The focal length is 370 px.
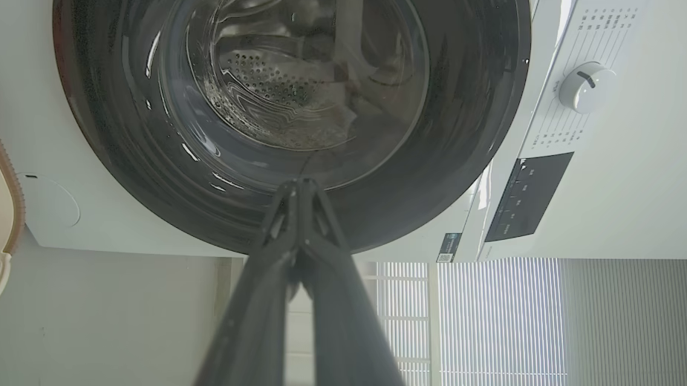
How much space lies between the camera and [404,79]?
0.431 meters

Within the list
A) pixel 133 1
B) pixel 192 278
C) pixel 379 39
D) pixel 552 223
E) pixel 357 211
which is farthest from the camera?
pixel 192 278

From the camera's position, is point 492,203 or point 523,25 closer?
point 523,25

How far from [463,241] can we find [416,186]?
172mm

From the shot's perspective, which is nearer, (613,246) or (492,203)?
(492,203)

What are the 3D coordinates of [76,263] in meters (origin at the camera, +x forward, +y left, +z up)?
(0.717, 0.562, -0.152)

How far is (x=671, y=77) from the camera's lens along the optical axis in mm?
460

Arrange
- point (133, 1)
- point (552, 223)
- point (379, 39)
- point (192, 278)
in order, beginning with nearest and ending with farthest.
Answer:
point (133, 1) < point (379, 39) < point (552, 223) < point (192, 278)

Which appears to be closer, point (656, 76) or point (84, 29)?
point (84, 29)

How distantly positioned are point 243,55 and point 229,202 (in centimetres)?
19.5

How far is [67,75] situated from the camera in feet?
1.169

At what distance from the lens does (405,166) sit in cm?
45.8

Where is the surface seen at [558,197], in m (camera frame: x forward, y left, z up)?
(0.561, -0.313, -0.005)

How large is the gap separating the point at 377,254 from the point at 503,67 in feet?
1.064

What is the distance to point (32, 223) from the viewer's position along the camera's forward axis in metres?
0.545

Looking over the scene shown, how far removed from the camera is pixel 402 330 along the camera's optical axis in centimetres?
206.2

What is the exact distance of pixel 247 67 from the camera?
44.9cm

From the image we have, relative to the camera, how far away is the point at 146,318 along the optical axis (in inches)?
40.56

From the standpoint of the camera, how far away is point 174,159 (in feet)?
1.454

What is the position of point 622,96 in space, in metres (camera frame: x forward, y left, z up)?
(0.466, -0.343, 0.120)

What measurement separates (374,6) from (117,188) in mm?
429

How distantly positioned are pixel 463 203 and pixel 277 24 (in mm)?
347

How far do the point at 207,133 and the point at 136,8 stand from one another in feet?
0.575
